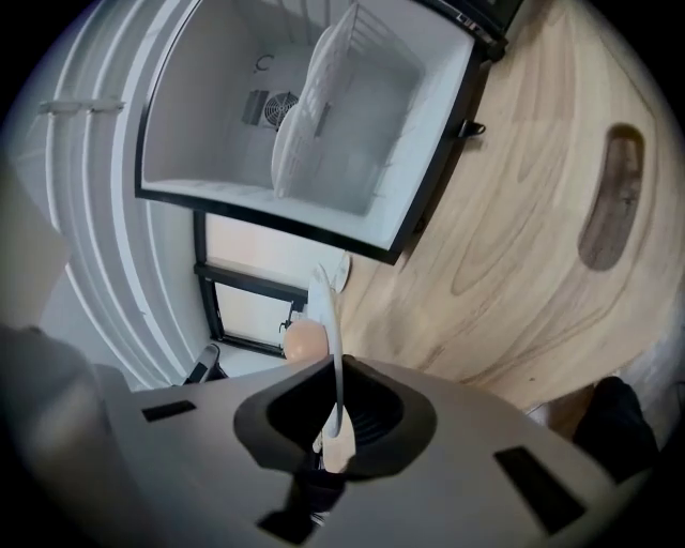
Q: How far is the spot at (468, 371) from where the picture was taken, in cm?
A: 11.0 cm
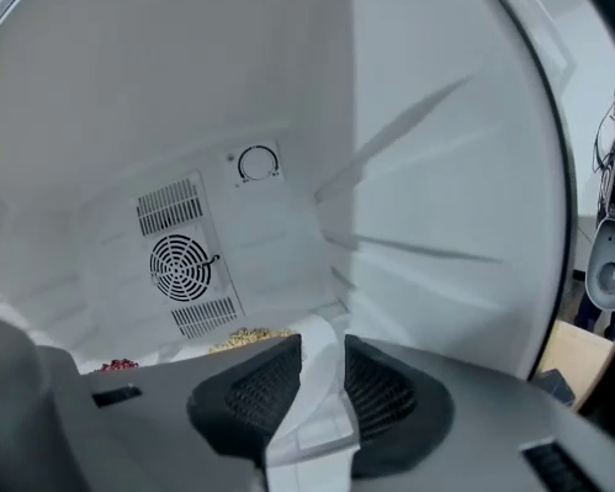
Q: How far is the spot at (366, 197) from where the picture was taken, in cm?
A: 8.5 cm
